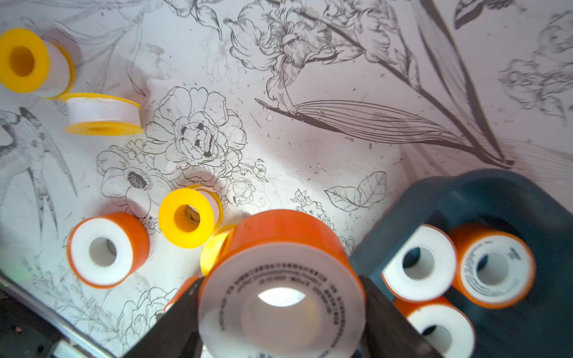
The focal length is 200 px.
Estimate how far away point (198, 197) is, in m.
0.201
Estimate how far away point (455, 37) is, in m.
0.203
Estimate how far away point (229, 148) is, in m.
0.221
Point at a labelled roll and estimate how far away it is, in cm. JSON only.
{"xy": [108, 241], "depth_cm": 22.7}
